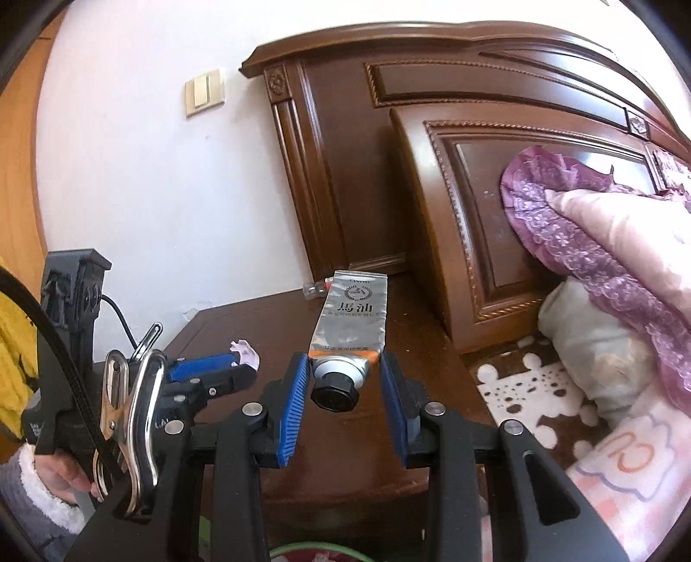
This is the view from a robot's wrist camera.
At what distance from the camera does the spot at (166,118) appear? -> about 37.5 centimetres
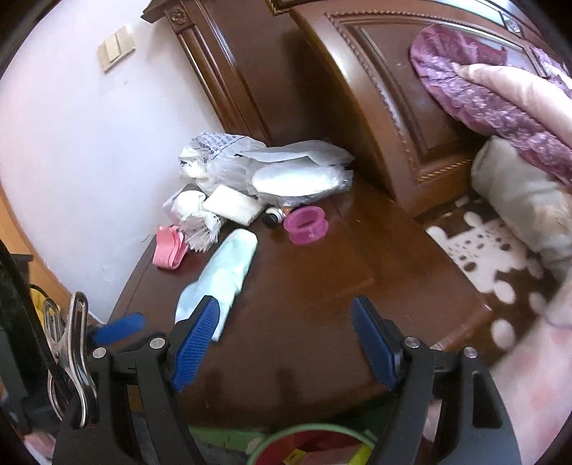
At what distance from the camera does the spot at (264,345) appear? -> about 14.6 centimetres
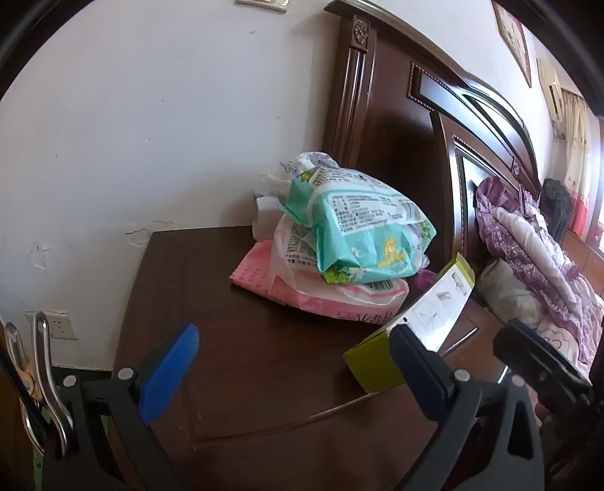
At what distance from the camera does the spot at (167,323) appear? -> about 18.1 centimetres
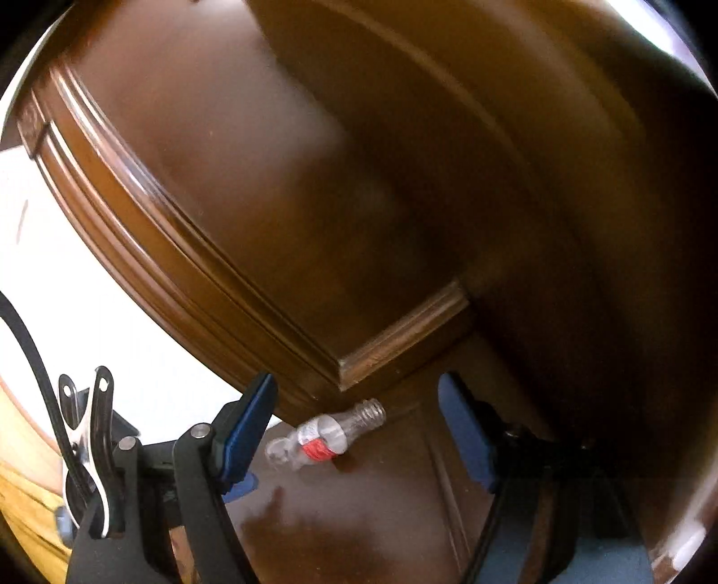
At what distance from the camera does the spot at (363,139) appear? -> about 10.2 centimetres
